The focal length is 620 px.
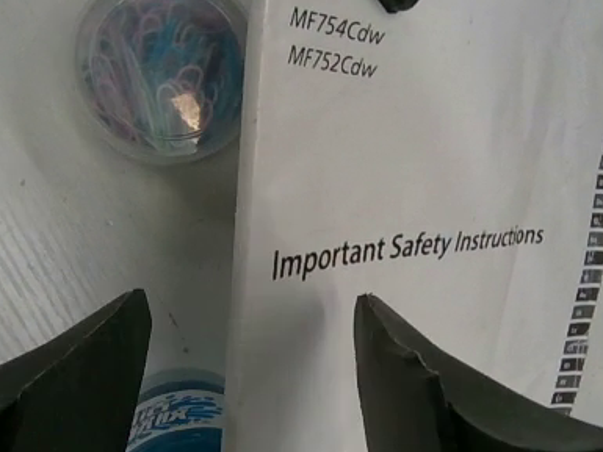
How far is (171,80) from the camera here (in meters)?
0.19

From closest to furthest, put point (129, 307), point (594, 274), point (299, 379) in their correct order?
point (129, 307), point (299, 379), point (594, 274)

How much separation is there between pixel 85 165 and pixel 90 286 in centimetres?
4.7

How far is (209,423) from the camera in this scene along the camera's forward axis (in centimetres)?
18.6

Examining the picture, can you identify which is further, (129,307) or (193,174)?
(193,174)

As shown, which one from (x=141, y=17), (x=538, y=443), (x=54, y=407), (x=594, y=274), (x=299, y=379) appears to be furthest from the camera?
(x=594, y=274)

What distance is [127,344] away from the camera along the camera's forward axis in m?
0.13

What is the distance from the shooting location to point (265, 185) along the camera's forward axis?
14.0 cm

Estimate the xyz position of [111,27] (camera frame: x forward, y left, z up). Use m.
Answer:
(0.186, 0.058, 0.061)

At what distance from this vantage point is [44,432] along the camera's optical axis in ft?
0.27

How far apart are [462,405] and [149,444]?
122mm

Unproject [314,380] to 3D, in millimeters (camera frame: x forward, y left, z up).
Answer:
(159, -3, -40)

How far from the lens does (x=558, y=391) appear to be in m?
0.28

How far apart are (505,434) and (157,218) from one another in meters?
0.19

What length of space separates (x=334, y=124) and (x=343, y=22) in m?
0.02

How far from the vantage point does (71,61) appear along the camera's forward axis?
22.8cm

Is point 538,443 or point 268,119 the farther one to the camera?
point 268,119

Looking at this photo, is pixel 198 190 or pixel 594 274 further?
pixel 594 274

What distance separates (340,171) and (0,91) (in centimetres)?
14.2

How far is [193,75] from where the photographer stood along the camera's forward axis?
19.4 centimetres

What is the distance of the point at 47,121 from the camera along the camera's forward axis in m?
0.23

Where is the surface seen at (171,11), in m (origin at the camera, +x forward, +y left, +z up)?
(0.191, 0.041, 0.067)

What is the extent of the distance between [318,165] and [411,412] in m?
0.07
